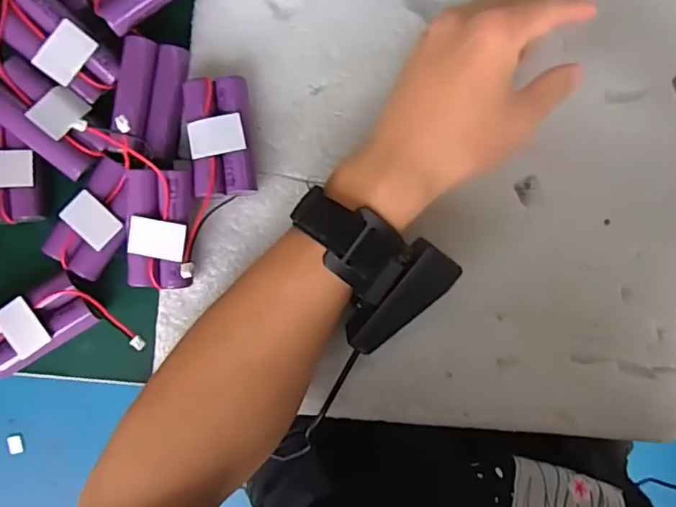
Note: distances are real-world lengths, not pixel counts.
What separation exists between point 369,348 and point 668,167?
0.691ft

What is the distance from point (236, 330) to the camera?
27.3 cm

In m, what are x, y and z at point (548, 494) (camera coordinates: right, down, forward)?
(0.135, 0.154, 0.354)

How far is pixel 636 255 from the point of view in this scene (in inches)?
13.21

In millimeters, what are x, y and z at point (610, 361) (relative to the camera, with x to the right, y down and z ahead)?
(163, 64, 331)

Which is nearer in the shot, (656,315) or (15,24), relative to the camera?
(15,24)

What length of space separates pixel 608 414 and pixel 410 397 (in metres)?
0.119

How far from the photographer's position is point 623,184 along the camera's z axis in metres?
0.335

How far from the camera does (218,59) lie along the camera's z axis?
323 mm

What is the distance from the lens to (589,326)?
1.092ft

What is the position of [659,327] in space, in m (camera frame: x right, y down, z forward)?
(0.194, 0.045, 0.333)

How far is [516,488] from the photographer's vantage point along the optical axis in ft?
1.146

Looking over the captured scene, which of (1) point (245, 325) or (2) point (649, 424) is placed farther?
(2) point (649, 424)

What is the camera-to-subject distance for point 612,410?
330 millimetres

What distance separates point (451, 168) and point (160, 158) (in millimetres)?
168

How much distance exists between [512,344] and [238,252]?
172 millimetres

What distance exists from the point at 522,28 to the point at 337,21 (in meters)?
0.115

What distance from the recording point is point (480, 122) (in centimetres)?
26.1

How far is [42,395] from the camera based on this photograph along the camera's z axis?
1048 mm

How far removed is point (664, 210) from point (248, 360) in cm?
26.1
